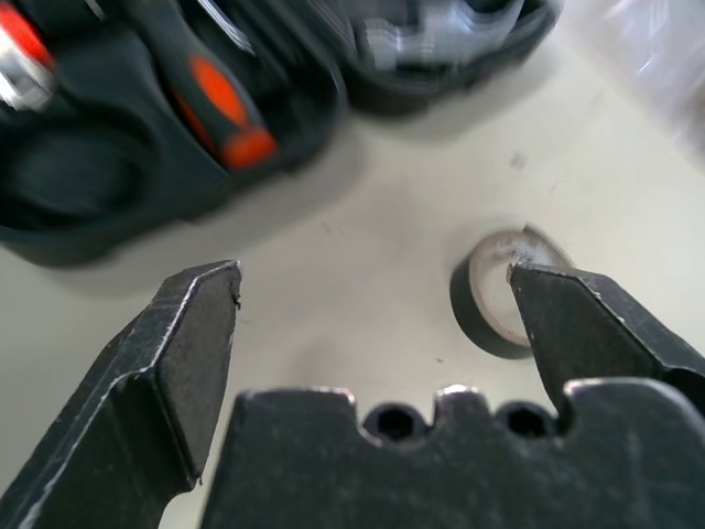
<question>What is the depth value of pixel x=223, y=325?
A. 22.5 cm B. 14.2 cm C. 8.9 cm</question>
<answer>C</answer>
<question>Camera-to-pixel x=470, y=73 range?
A. 20.7 cm B. 10.4 cm</question>
<answer>A</answer>
<question>Distance from camera to pixel x=259, y=198: does it exceed 9.4 cm?
A. Yes B. No</question>
<answer>A</answer>
<question>Give the depth of pixel x=420, y=376 relative to the camera.
A. 16.3 cm B. 34.6 cm</question>
<answer>A</answer>
<question>Can you tell how far pixel x=205, y=306 is from the camera?
A. 7.8 cm B. 4.4 cm</question>
<answer>A</answer>
<question>Tell me the distance from the viewpoint to pixel x=77, y=17.
A. 11.4 cm B. 32.5 cm C. 16.2 cm D. 22.9 cm</question>
<answer>C</answer>
<question>Please verify whether the lens is less than 30 cm from pixel x=500, y=333.
A. Yes B. No</question>
<answer>A</answer>
